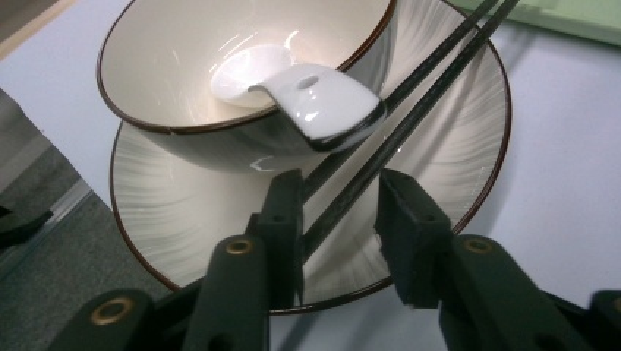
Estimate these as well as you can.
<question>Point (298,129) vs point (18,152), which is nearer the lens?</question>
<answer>Point (298,129)</answer>
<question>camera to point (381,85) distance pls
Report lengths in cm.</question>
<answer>11.7 centimetres</answer>
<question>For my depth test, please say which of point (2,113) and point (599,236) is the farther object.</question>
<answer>Point (2,113)</answer>
